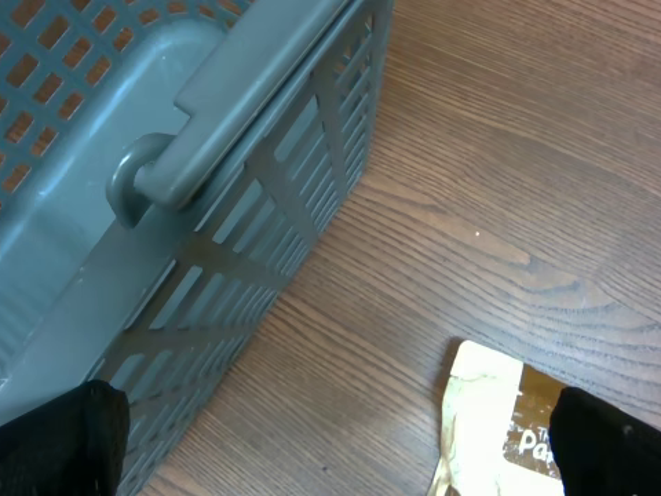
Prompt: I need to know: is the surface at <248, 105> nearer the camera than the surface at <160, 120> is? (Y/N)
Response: Y

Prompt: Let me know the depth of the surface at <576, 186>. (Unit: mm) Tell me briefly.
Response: Roughly 351 millimeters from the viewpoint.

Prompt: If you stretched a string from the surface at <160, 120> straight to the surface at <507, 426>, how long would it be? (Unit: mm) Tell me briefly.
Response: The distance is about 362 millimeters.

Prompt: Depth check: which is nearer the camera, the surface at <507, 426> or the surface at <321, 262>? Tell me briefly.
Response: The surface at <507, 426> is closer.

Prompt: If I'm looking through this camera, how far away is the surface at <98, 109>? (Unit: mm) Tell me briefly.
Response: 390 millimeters from the camera.

